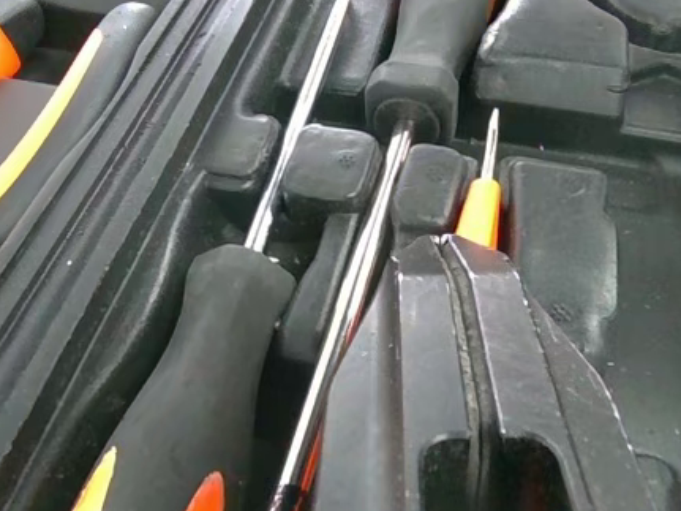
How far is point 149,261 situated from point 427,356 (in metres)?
0.067

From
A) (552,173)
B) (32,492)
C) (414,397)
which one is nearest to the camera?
(414,397)

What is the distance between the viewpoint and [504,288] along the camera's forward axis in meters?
0.075

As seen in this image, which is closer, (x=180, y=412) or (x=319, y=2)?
(x=180, y=412)

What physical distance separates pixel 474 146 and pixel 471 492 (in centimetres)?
10.4

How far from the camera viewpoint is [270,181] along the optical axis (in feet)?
0.423

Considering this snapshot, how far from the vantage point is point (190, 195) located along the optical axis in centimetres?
12.4

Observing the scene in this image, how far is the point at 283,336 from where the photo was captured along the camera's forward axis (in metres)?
0.110

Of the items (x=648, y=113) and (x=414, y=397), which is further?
(x=648, y=113)

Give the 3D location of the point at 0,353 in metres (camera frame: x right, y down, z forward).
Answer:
(-0.053, 0.015, 0.102)

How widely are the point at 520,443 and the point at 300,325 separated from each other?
0.058 m

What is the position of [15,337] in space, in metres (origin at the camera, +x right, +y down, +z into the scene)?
(-0.052, 0.013, 0.103)

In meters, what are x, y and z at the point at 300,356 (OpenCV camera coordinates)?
(-0.007, 0.017, 0.108)

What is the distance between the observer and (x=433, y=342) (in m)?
0.066

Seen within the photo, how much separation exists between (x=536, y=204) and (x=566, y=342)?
0.054m

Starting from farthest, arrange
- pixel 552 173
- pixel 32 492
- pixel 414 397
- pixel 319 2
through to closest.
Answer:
1. pixel 319 2
2. pixel 552 173
3. pixel 32 492
4. pixel 414 397

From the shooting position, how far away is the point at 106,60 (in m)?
0.141

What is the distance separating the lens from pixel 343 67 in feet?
0.506

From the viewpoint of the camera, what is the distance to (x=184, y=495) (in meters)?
0.092

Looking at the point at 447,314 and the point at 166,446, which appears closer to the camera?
the point at 447,314

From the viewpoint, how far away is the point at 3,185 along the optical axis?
12.4cm

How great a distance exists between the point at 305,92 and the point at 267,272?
51 mm
